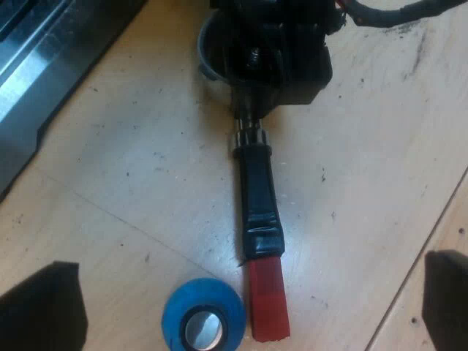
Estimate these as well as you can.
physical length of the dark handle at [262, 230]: 7 cm.
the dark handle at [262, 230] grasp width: 2 cm.
